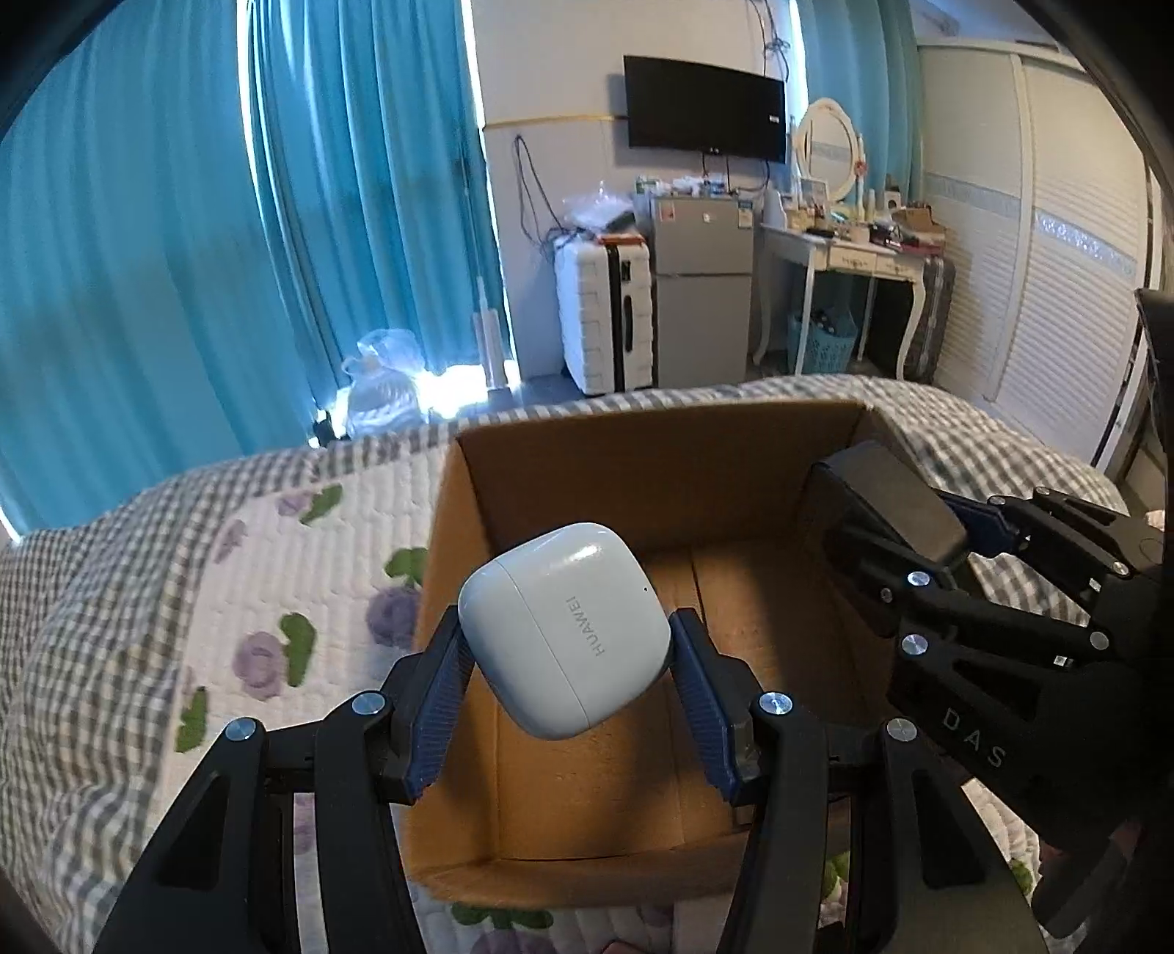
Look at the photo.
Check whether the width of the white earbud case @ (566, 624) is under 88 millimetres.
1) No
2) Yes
2)
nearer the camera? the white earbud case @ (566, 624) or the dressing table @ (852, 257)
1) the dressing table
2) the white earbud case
2)
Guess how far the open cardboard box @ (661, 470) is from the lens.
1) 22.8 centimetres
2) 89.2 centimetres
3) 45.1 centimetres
1)
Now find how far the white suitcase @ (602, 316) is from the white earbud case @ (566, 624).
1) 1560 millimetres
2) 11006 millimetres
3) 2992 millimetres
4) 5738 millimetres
1)
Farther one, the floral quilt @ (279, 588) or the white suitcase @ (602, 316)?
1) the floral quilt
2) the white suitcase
2)
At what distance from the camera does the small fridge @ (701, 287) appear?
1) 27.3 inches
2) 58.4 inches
2)
